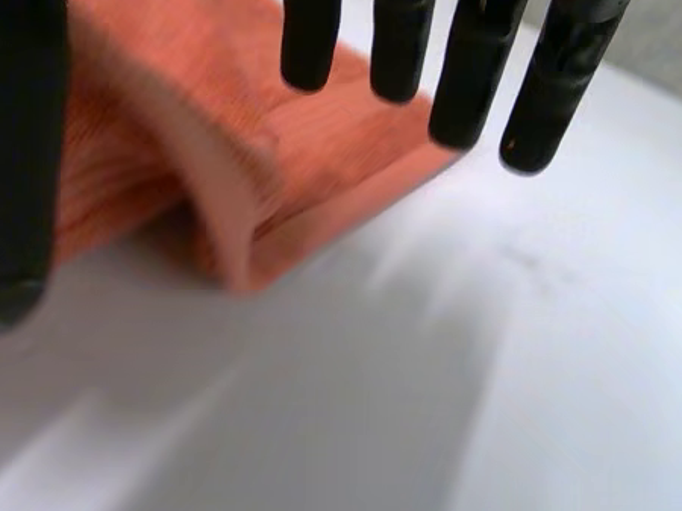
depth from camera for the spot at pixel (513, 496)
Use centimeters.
17.7 cm
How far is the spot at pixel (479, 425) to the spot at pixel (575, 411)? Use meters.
0.041 m
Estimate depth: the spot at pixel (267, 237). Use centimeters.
21.6 cm
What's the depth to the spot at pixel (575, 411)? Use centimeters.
20.9 cm
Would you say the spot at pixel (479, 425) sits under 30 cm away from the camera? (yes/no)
yes
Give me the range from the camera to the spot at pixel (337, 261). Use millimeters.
224 mm
